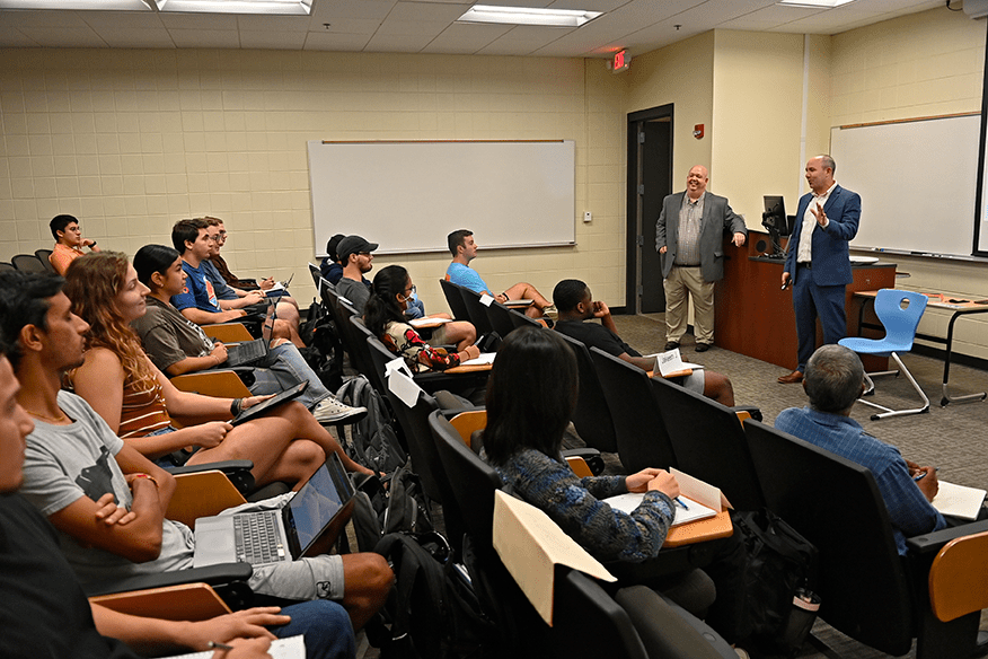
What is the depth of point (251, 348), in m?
3.480
